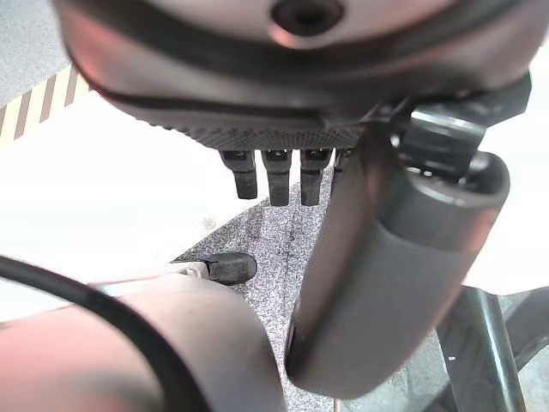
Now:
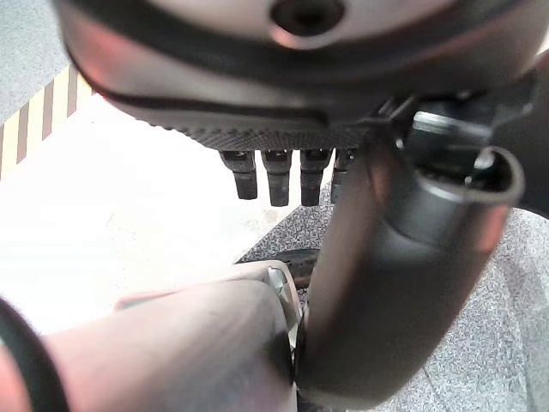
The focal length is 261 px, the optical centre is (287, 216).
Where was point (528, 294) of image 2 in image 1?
hidden
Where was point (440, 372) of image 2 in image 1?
hidden
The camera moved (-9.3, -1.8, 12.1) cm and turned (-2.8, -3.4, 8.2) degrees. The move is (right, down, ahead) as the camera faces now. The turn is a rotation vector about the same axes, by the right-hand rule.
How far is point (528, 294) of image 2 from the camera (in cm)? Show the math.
Match in image 1: hidden, so can't triangulate
Depth by eye ≈ 52.4 cm
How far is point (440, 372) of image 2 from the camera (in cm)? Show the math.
Match in image 1: hidden, so can't triangulate
Depth by eye ≈ 51.1 cm
